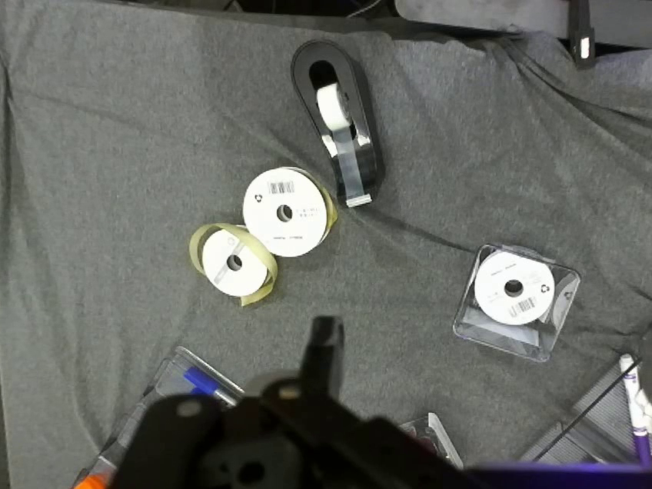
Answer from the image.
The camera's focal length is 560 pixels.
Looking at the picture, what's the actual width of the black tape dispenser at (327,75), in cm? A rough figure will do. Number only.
6
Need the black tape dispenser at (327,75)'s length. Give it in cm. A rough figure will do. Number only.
16
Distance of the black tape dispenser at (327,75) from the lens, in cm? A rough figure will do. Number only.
56
